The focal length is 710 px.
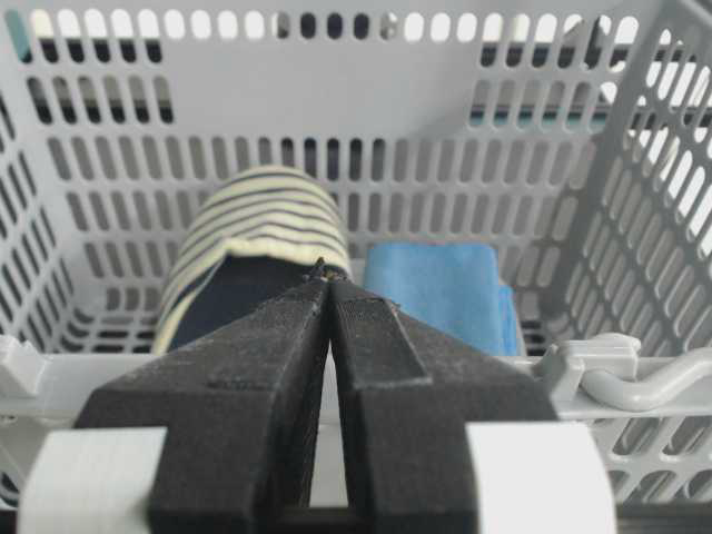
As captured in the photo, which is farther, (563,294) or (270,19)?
(563,294)

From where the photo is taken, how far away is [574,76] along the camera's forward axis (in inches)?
16.76

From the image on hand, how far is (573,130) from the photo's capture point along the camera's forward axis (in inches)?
18.04

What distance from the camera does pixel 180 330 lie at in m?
0.39

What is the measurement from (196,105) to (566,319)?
1.034 ft

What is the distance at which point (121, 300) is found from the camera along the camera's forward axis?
53.0 centimetres

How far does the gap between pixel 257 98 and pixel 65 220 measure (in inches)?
6.50

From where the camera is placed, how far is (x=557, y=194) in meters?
0.50

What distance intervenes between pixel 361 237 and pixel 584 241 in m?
0.17

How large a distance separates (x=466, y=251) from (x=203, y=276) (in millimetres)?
164

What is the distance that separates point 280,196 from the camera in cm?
43.2

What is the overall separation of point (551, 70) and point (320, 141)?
0.481 ft

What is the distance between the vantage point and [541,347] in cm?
53.0

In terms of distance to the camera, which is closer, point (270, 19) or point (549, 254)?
point (270, 19)

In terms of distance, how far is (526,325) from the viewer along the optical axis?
549 mm

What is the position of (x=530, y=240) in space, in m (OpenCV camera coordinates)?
(0.138, -0.016, 0.522)

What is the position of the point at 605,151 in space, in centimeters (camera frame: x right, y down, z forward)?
(17.7, -7.4, 47.6)

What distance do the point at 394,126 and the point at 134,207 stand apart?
0.617 ft

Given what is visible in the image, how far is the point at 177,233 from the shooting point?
49.8 cm

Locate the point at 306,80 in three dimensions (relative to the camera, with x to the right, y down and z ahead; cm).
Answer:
(-2.2, -10.9, 42.4)

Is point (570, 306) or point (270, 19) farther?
point (570, 306)
